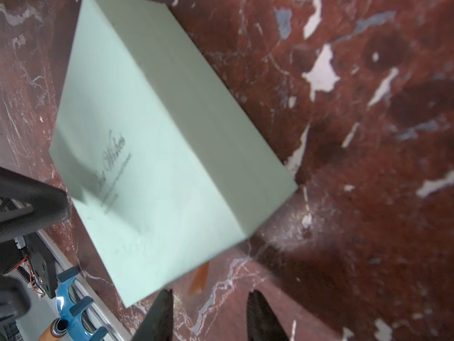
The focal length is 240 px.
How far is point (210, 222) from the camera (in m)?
0.07
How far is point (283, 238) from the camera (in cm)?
9.6
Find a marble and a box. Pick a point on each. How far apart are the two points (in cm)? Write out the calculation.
Marble: pixel (384, 55), depth ≈ 6.5 cm
Box: pixel (175, 176), depth ≈ 7.2 cm
Difference across the image ≈ 6.5 cm
Depth difference = 7.2 − 6.5 = 0.7 cm
Distance = √(difference across the image² + depth difference²) = √(6.5² + 0.7²) = 6.5 cm
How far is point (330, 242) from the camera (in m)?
0.09
